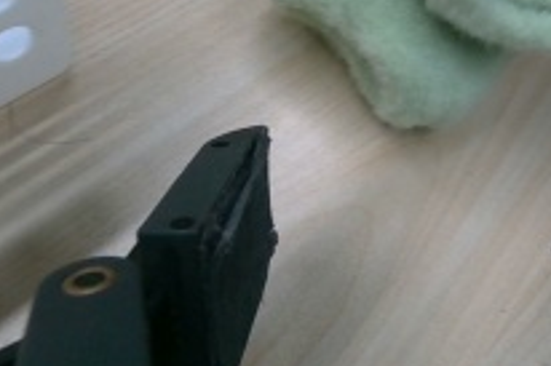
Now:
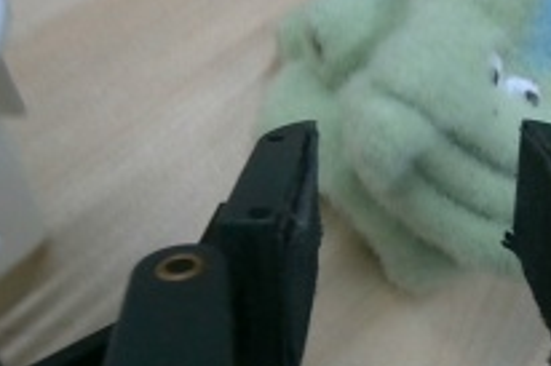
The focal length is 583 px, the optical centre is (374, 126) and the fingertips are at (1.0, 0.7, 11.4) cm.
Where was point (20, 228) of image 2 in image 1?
[51, 35]
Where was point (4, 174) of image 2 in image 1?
out of view
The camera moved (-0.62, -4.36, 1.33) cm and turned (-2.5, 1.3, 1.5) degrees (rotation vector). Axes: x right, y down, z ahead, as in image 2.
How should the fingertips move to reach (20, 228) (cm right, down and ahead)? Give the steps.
In image 1: (51, 35)
Lens distortion: small
Without the rotation = (51, 35) rotated by (2.5, -1.3, -1.5) degrees = (28, 16)
Disparity in y = 16 - 228 = -212 px
Pixels from centre = 16 - 126 = -110 px
Depth = (focal length × move down - pixels from centre × move ahead) / disparity = (583 × (-4.36) - (-110) × 1.33) / (-212) = (-2541.88 - (-146.3)) / (-212) = -2395.58 / (-212) = 11.3 cm
Right of the camera = (x - centre x) × depth / focal length = (20 - 374) × 11.3 / 583 = -6.9 cm
Down from the camera = (y - centre y) × depth / focal length = (228 - 126) × 11.3 / 583 = 2.0 cm
From the fingertips = (right, down, depth) - fingertips = (-6.9, 2.0, 11.3) - (1.0, 0.7, 11.4) = (-7.9, 1.3, -0.1) cm
Between the fingers? no
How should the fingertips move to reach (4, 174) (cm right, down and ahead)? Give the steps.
In image 1: out of view, so can't triangulate
Depth ≈ 9.6 cm
Right of the camera = (x - centre x) × depth / focal length = (4 - 374) × 9.6 / 583 = -6.1 cm
Down from the camera = (y - centre y) × depth / focal length = (174 - 126) × 9.6 / 583 = 0.8 cm
From the fingertips = (right, down, depth) - fingertips = (-6.1, 0.8, 9.6) - (1.0, 0.7, 11.4) = (-7.1, 0.1, -1.8) cm
Between the fingers? no
